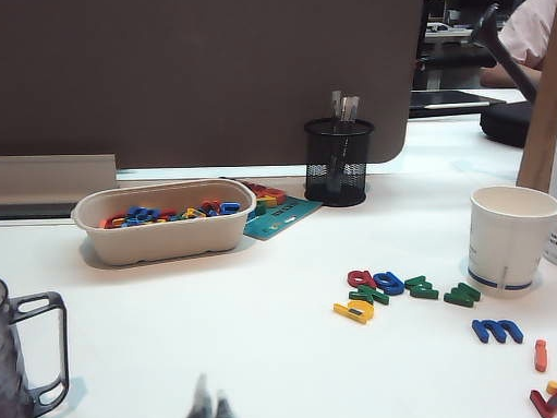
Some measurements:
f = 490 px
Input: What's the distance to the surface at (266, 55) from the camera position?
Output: 668 millimeters.
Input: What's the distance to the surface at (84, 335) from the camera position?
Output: 394 millimeters.
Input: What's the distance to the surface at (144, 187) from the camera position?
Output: 570 millimeters.
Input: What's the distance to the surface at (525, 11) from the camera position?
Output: 1541 millimeters.
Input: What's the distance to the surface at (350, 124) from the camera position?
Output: 670 millimeters.
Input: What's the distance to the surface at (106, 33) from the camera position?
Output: 640 millimeters.
